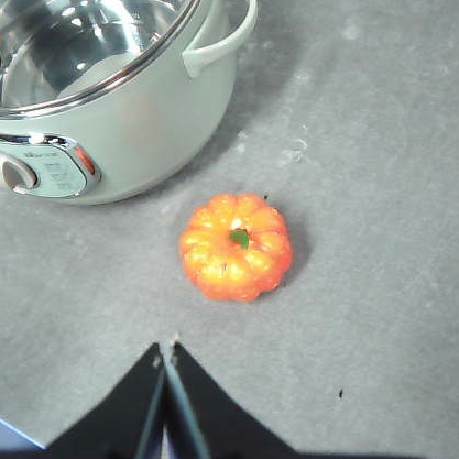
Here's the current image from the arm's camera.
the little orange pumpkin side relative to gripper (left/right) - Right.
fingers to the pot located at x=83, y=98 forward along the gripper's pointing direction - 22.4 cm.
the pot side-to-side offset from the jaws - Left: 5.3 cm.
